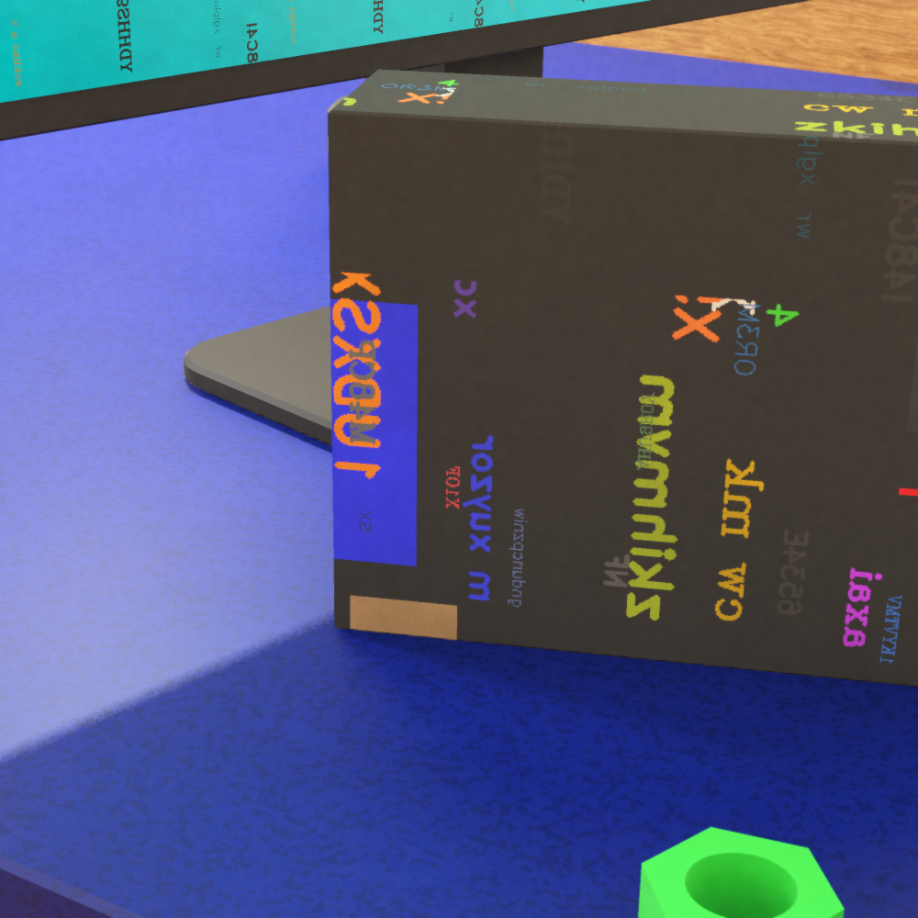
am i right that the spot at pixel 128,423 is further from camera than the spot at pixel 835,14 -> No.
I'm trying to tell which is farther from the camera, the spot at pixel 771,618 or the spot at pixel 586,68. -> The spot at pixel 586,68.
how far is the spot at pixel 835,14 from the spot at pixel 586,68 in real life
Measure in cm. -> About 308.2 cm.
